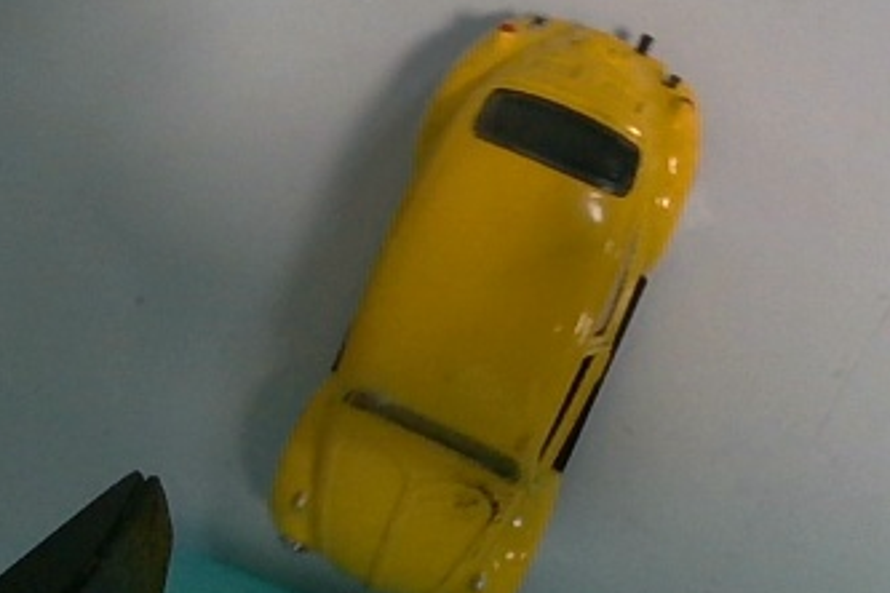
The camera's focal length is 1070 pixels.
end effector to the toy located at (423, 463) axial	0.053 m
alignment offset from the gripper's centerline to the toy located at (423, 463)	left 0.019 m; down 0.043 m
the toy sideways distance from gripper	left 0.019 m
